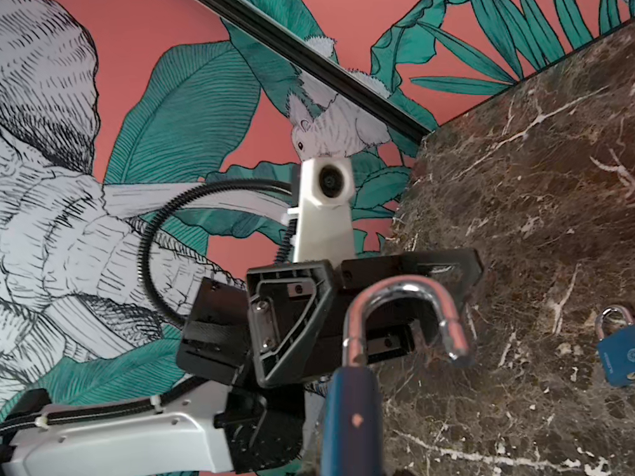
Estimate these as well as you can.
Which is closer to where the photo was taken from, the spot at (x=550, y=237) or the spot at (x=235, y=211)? spot at (x=550, y=237)
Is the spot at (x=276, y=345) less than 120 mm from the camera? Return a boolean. False
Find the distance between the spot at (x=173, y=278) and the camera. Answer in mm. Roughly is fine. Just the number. 797
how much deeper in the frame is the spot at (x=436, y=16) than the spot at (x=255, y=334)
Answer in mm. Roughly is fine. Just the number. 413
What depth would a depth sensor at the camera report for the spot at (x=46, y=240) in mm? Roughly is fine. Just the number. 741
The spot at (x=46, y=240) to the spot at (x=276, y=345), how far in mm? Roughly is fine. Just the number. 655
